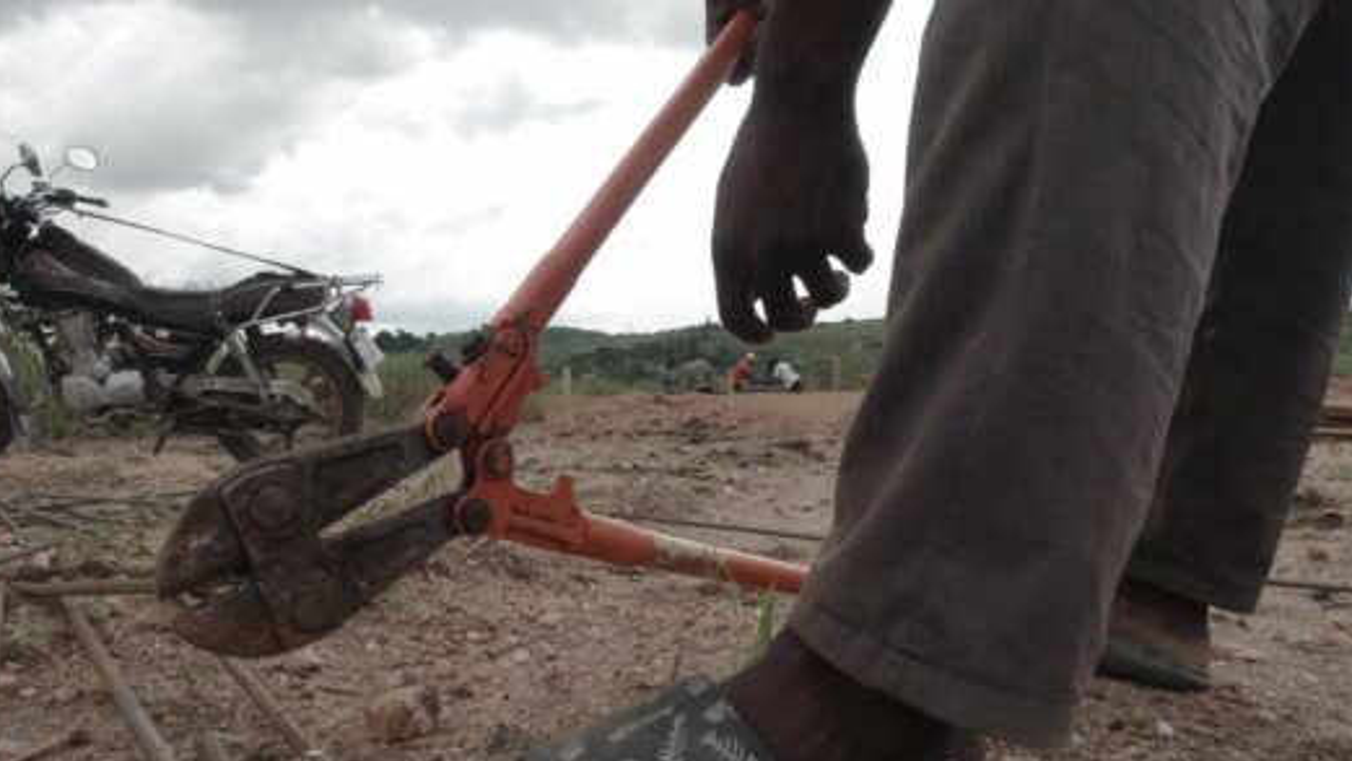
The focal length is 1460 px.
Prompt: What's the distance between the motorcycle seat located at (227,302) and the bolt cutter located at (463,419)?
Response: 9.6 ft

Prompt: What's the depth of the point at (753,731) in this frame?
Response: 3.3 ft

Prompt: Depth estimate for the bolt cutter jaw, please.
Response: 4.3 ft

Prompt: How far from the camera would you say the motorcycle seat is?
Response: 13.8 ft

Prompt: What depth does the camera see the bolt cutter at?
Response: 4.9 ft

